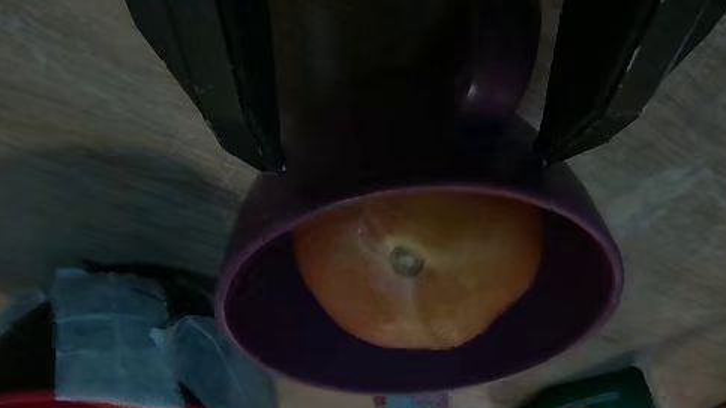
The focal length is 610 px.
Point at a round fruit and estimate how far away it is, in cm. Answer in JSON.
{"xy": [407, 269], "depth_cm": 13.8}
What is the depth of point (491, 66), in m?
0.109
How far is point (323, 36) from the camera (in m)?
0.146
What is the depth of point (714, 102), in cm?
16.7
